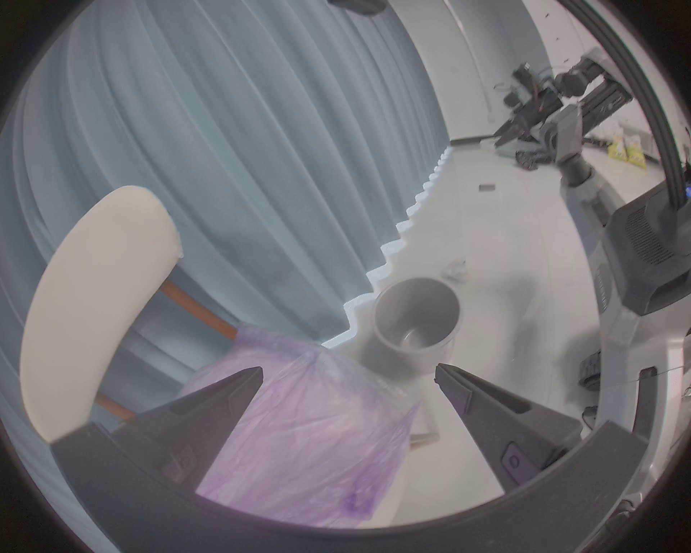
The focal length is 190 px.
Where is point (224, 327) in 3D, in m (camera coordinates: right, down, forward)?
(-0.249, 0.104, 0.338)

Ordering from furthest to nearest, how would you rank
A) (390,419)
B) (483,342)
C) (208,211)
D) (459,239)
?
(459,239), (483,342), (208,211), (390,419)

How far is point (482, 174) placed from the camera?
1.136 meters

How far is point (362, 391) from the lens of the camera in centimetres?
15.4

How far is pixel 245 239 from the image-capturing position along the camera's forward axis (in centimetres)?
43.6

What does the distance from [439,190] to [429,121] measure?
710 mm

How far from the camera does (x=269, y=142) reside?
1.400 ft

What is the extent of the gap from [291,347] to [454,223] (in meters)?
1.060

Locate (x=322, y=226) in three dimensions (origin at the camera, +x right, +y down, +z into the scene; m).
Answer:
(-0.073, -0.164, 0.595)

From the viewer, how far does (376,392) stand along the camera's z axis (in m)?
0.148

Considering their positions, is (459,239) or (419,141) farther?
(419,141)

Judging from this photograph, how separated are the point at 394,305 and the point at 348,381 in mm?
391

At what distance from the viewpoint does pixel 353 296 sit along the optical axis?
2.607ft

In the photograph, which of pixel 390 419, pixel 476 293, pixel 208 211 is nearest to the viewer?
pixel 390 419

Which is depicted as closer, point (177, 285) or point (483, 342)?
point (177, 285)

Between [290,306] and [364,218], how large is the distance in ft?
1.466

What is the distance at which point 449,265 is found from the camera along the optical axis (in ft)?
2.552

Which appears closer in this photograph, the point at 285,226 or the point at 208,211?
the point at 208,211

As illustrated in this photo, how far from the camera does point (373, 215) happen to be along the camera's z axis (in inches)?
34.24

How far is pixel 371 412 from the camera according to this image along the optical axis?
0.138 metres

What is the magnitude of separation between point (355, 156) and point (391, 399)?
2.761ft

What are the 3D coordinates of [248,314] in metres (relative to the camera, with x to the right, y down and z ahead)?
(-0.233, 0.089, 0.415)

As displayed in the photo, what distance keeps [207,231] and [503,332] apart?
0.915 meters
